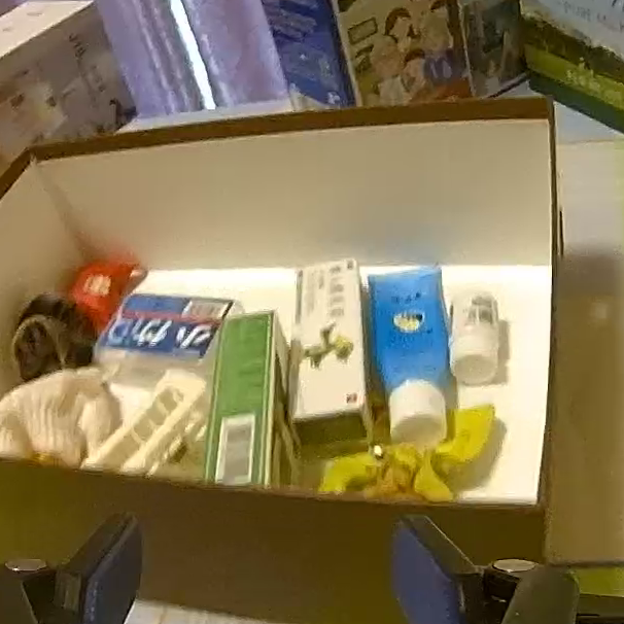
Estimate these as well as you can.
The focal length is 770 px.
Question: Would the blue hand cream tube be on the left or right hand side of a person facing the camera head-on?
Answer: left

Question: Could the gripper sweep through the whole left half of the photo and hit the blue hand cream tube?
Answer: no

